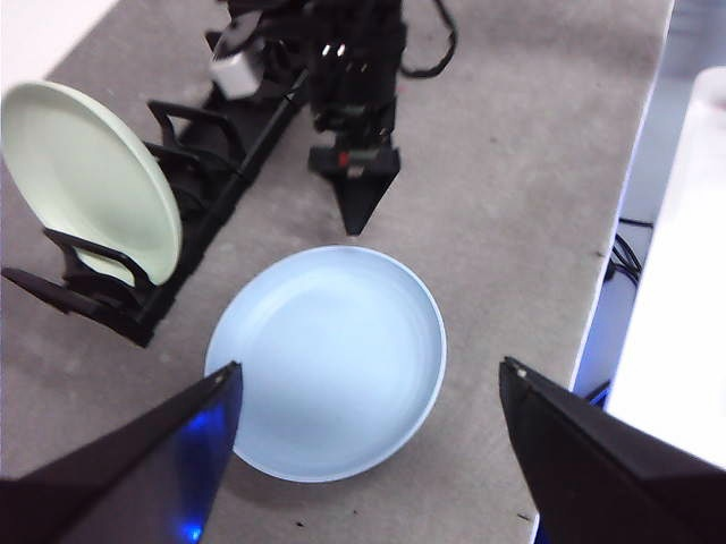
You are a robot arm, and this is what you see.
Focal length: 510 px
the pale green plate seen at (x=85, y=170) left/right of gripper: left
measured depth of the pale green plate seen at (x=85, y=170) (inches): 18.4
